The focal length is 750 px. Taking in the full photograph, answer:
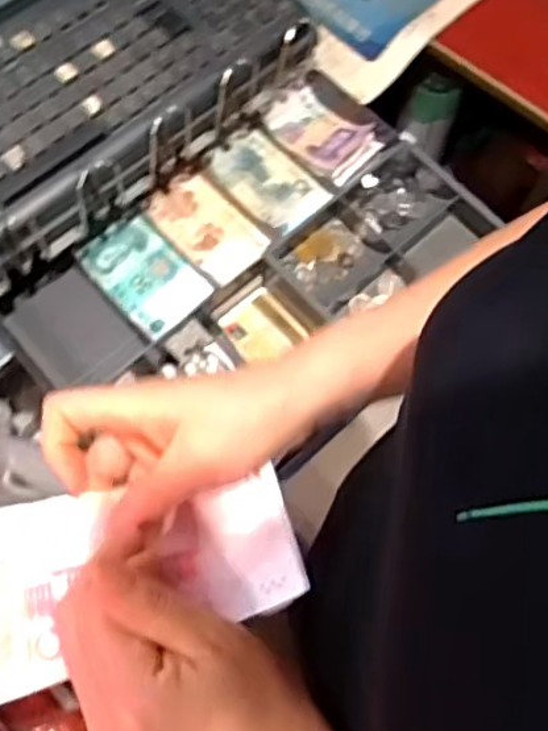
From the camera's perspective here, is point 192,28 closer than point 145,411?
No

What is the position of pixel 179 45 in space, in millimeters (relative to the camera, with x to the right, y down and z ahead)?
(-82, -277, 622)

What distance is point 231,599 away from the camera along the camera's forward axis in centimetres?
34.7

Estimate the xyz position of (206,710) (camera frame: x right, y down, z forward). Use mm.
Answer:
(-25, 126, 289)

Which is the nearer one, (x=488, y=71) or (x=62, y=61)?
(x=62, y=61)

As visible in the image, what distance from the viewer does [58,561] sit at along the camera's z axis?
1.146 ft

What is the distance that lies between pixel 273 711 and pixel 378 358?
16.0cm

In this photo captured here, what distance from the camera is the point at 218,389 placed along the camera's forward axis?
0.355 meters

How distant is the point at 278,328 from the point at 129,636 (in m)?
0.377

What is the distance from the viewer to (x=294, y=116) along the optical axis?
708 mm

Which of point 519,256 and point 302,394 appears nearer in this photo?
point 519,256

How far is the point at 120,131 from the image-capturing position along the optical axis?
23.72 inches

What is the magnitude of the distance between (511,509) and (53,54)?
54.5 centimetres

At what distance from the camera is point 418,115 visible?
2.955 feet

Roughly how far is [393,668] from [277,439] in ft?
0.369

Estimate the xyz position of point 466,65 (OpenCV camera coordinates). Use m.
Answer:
(0.202, -0.318, 0.767)

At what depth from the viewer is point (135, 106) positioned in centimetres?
60.3

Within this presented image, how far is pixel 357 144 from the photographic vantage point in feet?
2.206

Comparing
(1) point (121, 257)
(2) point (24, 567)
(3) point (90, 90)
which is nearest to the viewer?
(2) point (24, 567)

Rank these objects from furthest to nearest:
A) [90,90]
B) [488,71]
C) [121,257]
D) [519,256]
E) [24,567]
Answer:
[488,71] → [121,257] → [90,90] → [24,567] → [519,256]

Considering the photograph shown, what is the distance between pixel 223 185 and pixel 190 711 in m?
0.493

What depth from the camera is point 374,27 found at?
0.774 meters

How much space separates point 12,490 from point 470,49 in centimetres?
65.9
